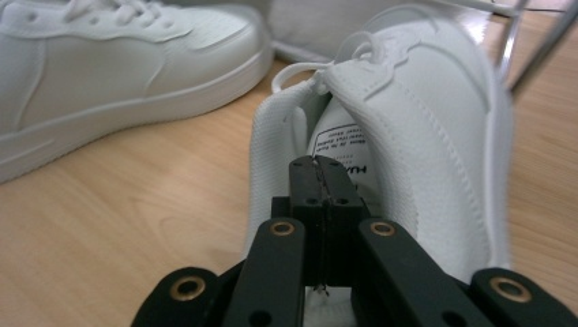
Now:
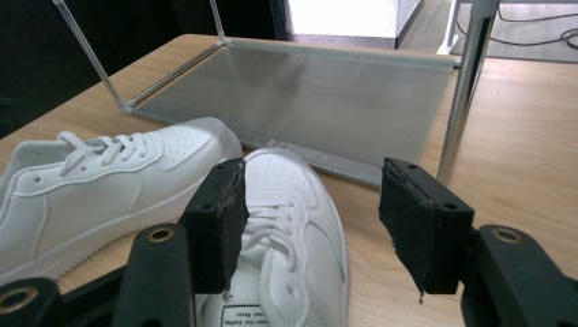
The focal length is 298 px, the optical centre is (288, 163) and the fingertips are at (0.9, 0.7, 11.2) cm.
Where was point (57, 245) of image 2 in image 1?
[50, 119]
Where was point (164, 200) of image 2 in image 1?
[186, 89]
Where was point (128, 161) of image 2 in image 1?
[150, 28]
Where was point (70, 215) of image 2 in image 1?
[71, 81]
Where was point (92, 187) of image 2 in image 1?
[102, 49]
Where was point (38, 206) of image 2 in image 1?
[31, 56]
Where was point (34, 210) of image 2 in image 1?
[25, 60]
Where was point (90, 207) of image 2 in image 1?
[98, 77]
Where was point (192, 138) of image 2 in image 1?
[226, 21]
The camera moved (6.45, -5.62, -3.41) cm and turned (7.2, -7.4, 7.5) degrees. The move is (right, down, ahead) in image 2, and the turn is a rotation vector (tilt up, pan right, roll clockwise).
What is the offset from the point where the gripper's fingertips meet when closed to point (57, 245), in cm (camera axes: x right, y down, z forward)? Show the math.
Match in image 1: (50, 119)
Lens distortion: small
Without the rotation = (50, 119) rotated by (-7.2, 7.4, -7.5) degrees = (107, 185)
Parallax in y = 185 - 245 = -60 px
Pixels from centre = 185 - 163 = 22 px
Depth = (focal length * move down - pixels from centre * move ahead) / parallax = (298 * (-5.62) - 22 * (-3.41)) / (-60) = (-1674.76 - (-75.02)) / (-60) = -1599.74 / (-60) = 26.7 cm
Right of the camera ~ -20.9 cm
Down from the camera ~ 7.5 cm
From the fingertips = (right, down, depth) - fingertips = (-20.9, 7.5, 26.7) - (0.9, 0.7, 11.2) = (-21.8, 6.8, 15.5) cm
Would closing now pinch that exact spot? no
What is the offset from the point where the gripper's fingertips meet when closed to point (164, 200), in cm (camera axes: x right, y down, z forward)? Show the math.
Match in image 1: (186, 89)
Lens distortion: small
Without the rotation = (186, 89) rotated by (-7.2, 7.4, -7.5) degrees = (223, 140)
Parallax in y = 140 - 200 = -60 px
Pixels from centre = 140 - 163 = -23 px
Depth = (focal length * move down - pixels from centre * move ahead) / parallax = (298 * (-5.62) - (-23) * (-3.41)) / (-60) = (-1674.76 - 78.43) / (-60) = -1753.19 / (-60) = 29.2 cm
Right of the camera ~ -12.3 cm
Down from the camera ~ 3.7 cm
From the fingertips = (right, down, depth) - fingertips = (-12.3, 3.7, 29.2) - (0.9, 0.7, 11.2) = (-13.2, 3.0, 18.0) cm
Would closing now pinch that exact spot? no
